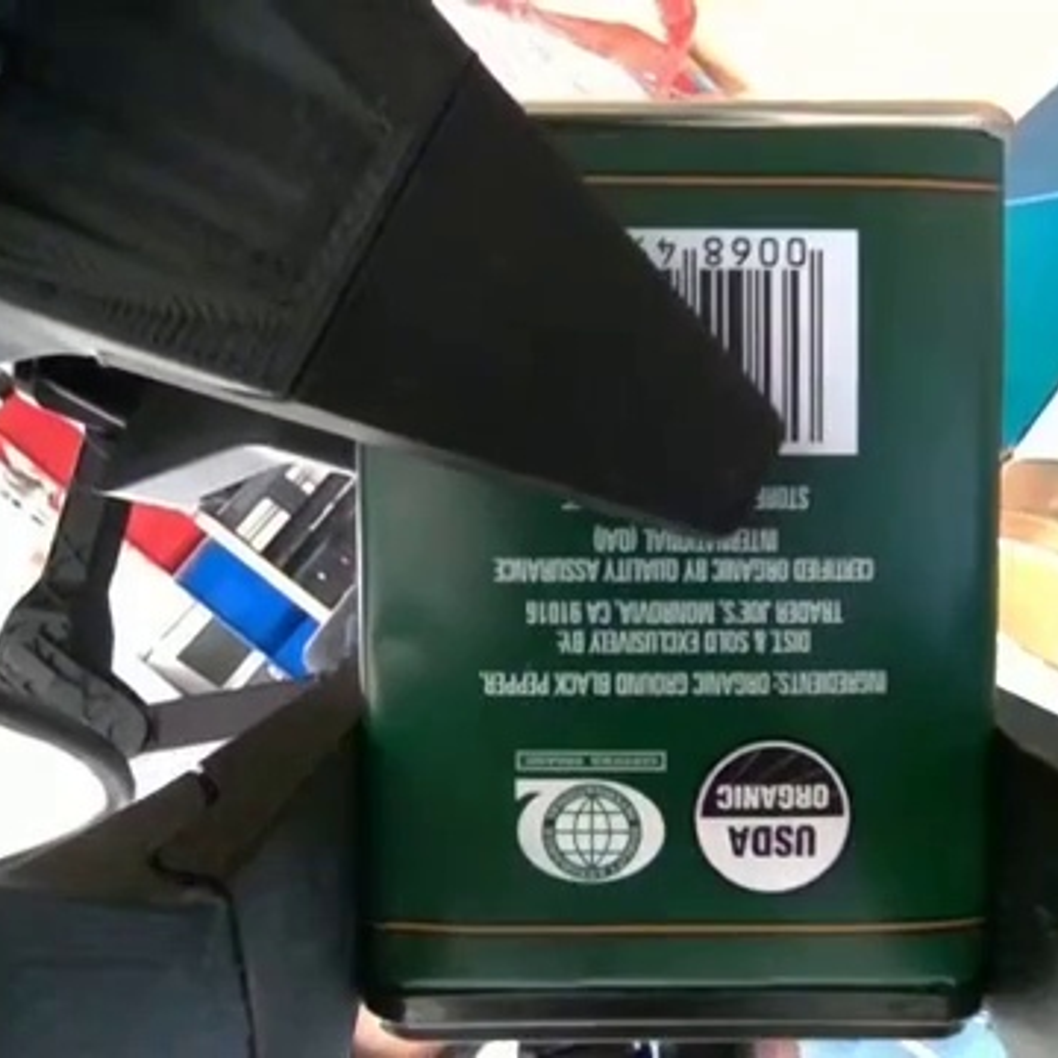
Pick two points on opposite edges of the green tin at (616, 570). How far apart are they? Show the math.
Physical size ≈ 5.3 cm
Endpoints: (367, 567), (993, 576)
Size in pixels = √((993 - 367)² + (576 - 567)²) = 626 px
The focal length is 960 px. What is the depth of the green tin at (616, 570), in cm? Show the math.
Depth = focal length × physical size / size in pixels = 960 × 5.3 / 626 = 8.1 cm
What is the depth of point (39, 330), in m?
0.063
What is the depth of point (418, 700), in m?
0.081
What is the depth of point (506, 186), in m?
0.069
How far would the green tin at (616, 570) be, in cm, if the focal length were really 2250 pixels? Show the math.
Depth = focal length × physical size / size in pixels = 2250 × 5.3 / 626 = 19.0 cm
